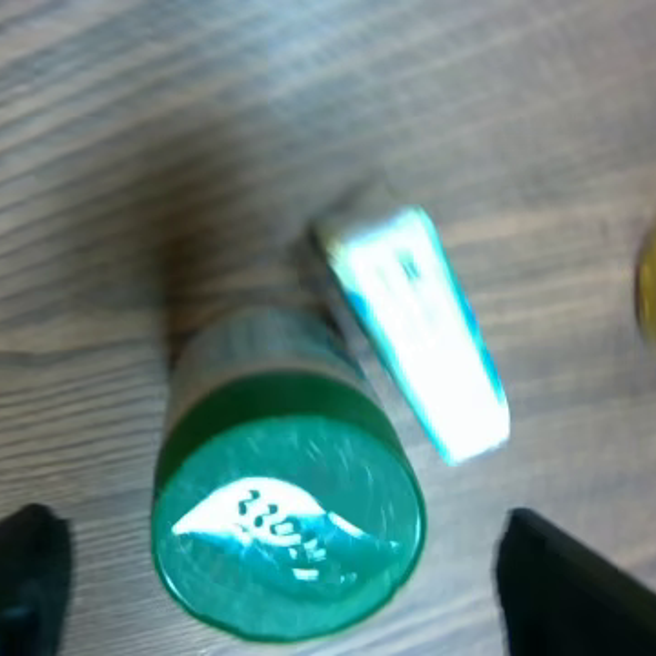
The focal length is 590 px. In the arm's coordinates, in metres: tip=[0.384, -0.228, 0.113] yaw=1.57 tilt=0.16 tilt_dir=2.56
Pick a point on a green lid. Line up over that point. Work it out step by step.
Green lid: at (290, 511)
Going straight down, the gripper lands at: (251, 440)
Gap right in the image ≈ 0.008 m
Gap up in the image ≈ -0.017 m
Image right, in the arm's axes = (cos(yaw), sin(yaw)) = (cos(1.57), sin(1.57)) = (0.001, 1.000)
Image up, in the arm's axes = (-sin(yaw), cos(yaw)) = (-1.000, 0.001)
Move = gap right × image right + gap up × image up = 0.008 × (0.001, 1.000) + (-0.017) × (-1.000, 0.001) = (0.017, 0.008) m
New position = tip + move = (0.384, -0.228) + (0.017, 0.008) = (0.401, -0.220) m
Distance to move = √(0.017² + 0.008²) = 0.019 m
Lined up already (within 0.02 m)? 0.019 < 0.02, so yes
